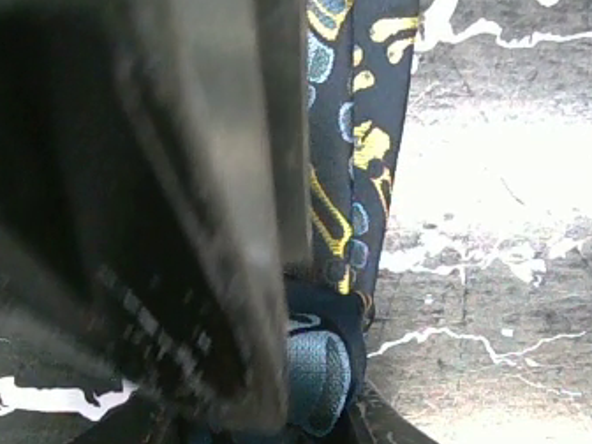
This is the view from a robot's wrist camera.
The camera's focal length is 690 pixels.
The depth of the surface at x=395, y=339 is 15.1 cm.
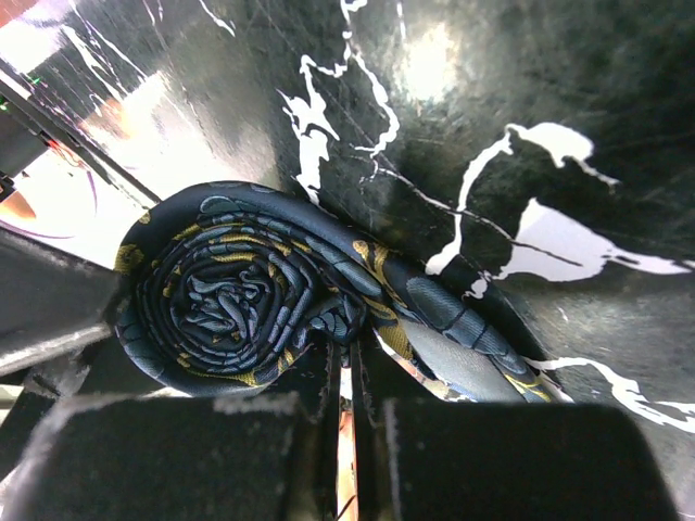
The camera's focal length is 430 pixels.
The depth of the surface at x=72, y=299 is 9.0 cm.
